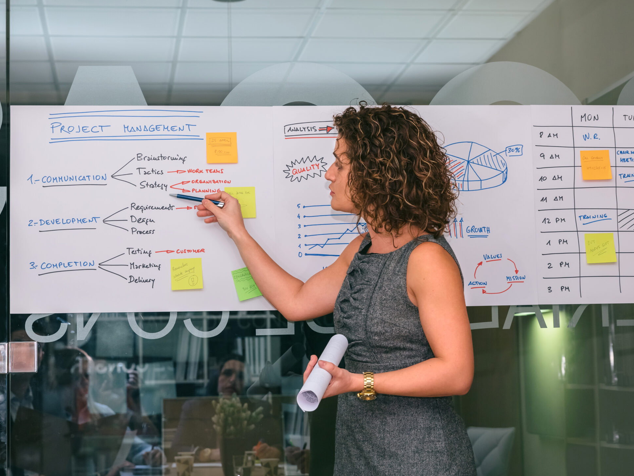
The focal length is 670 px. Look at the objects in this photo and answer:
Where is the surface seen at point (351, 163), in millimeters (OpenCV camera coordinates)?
(83, -177, 1597)

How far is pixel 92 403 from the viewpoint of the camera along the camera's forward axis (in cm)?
201

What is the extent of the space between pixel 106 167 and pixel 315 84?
2.31 ft

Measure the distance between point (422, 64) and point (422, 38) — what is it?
10 centimetres

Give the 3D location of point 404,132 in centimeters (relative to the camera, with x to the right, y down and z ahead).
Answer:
(21, -25, 157)

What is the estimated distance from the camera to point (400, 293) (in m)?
1.51

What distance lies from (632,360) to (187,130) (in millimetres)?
1629

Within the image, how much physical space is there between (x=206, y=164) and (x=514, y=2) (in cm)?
120

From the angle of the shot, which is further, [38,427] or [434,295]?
[38,427]

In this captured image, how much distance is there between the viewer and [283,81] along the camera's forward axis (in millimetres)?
2144

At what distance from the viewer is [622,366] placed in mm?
2204

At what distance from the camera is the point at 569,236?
2.18 metres

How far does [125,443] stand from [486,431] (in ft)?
3.68

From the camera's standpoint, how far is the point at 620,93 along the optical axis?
225cm

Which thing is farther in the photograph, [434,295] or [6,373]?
[6,373]

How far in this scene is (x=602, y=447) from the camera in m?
2.18

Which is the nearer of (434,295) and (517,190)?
(434,295)

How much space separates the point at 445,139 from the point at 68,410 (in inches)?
56.5

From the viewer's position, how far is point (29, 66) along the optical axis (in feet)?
6.75

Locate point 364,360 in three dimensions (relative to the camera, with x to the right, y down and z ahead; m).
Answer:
(0.11, 0.28, 1.54)

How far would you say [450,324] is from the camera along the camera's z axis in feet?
4.68
